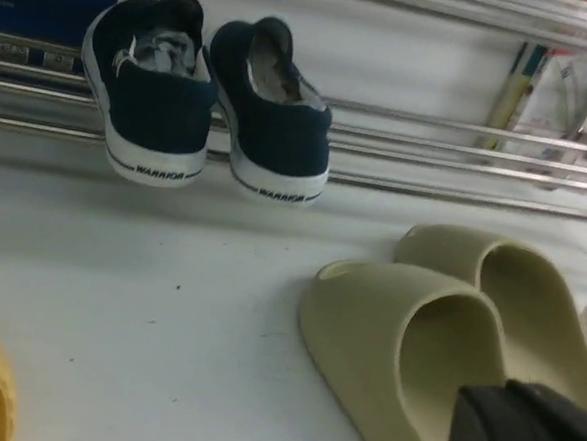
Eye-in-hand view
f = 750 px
pixel (99, 73) observed depth (cm): 51.8
depth to pixel (566, 32) (cm): 59.7
pixel (413, 78) z-depth (cm): 82.1
farther of pixel (54, 360) and pixel (529, 233): pixel (529, 233)
pixel (562, 438) depth from viewpoint (cm): 10.2
pixel (328, 234) camera range (cm): 64.1
spatial distance pixel (529, 233) to pixel (562, 438) (cm): 69.2
3D distance between pixel (413, 78) and pixel (566, 32) (cm): 23.7
